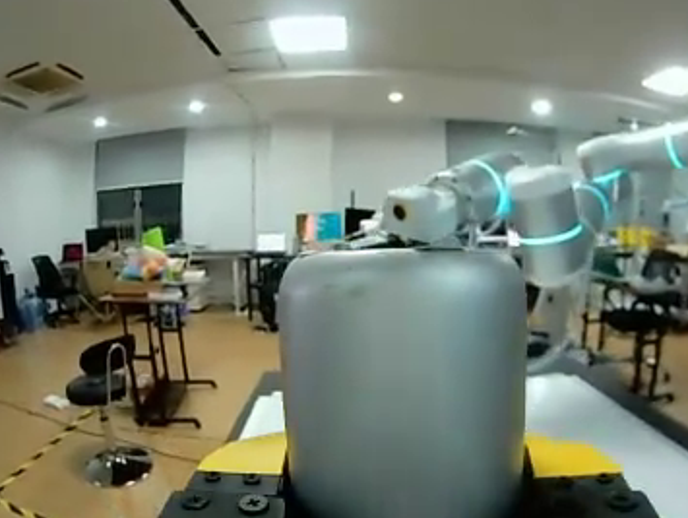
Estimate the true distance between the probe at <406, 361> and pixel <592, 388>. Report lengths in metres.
About 0.73 m.
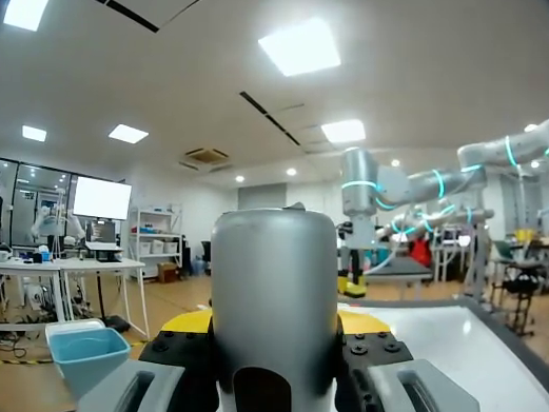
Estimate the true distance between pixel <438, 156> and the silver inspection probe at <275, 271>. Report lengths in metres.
About 4.79 m.
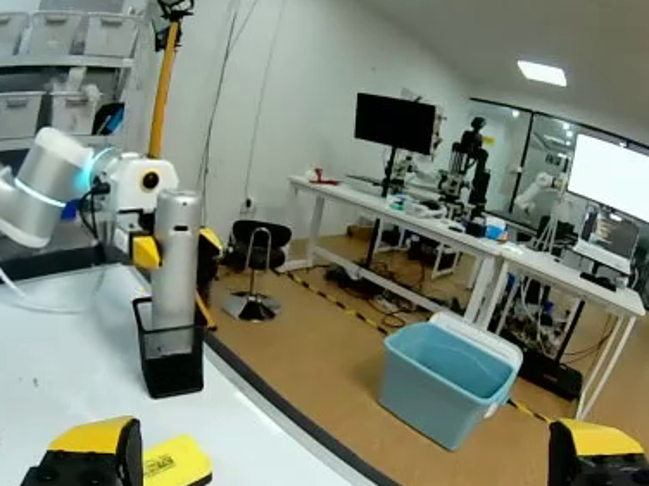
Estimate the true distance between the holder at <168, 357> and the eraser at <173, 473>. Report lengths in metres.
About 0.14 m.
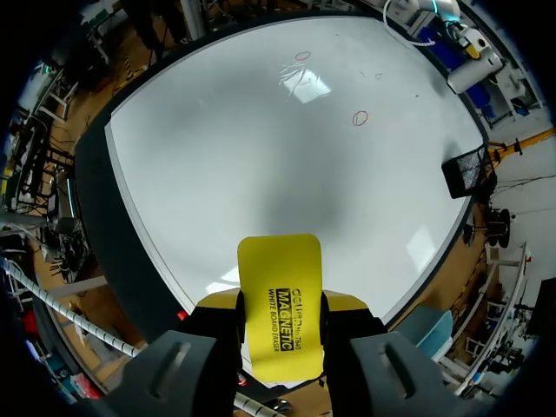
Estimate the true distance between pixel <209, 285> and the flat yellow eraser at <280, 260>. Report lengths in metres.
About 0.14 m.
